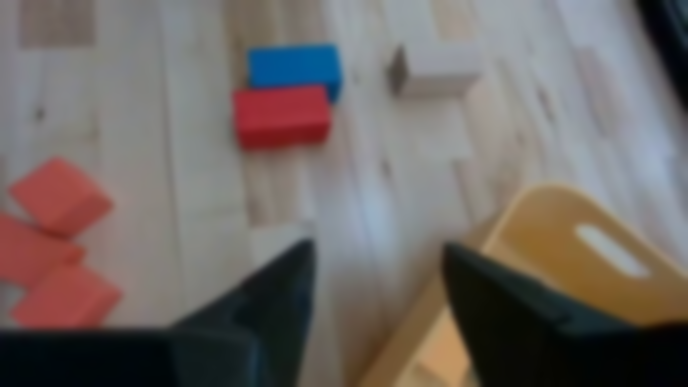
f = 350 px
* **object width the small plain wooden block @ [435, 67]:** 3.8cm.
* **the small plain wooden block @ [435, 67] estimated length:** 6.9cm.
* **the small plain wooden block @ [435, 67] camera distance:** 25.1cm.
